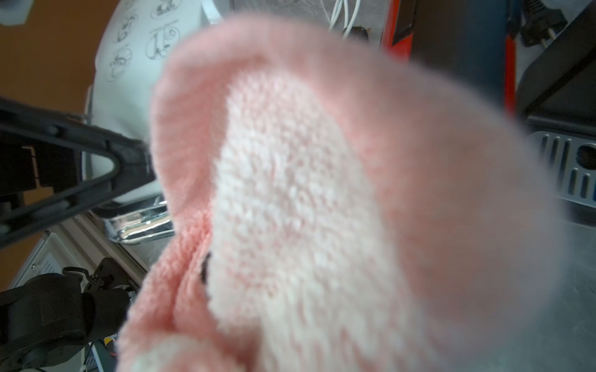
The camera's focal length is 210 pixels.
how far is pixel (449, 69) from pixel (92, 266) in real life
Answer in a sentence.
The 3D distance between pixel (92, 266) and pixel (449, 69) comes to 58.6 centimetres.
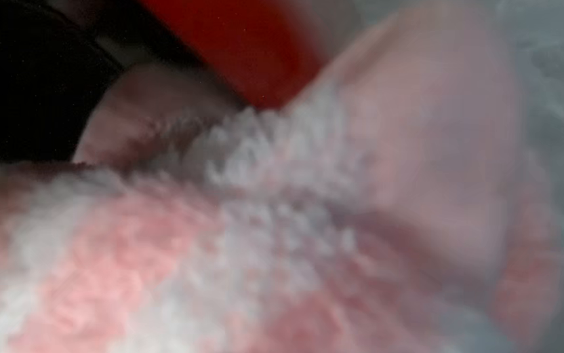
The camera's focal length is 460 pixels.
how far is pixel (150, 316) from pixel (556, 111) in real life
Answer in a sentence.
The 3D distance between pixel (556, 111) and pixel (150, 316) comes to 13.6 centimetres.
